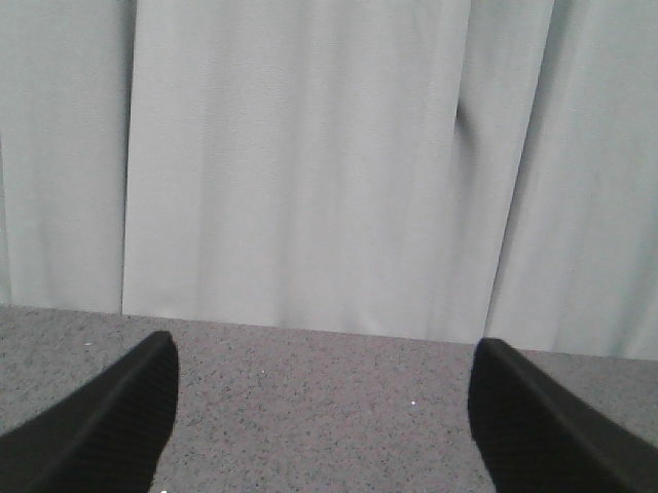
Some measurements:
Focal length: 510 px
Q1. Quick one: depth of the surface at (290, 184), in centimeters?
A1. About 55.5 cm from the camera.

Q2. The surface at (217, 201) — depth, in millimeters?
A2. Roughly 540 mm from the viewpoint.

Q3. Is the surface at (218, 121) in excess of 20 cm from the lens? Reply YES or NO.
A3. YES.

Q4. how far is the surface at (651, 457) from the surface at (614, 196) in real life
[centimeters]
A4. Around 60.9 cm, point to point.

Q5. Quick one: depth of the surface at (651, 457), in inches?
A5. It's about 2.8 in away.

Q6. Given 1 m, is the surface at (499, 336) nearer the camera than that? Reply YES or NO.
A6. YES.

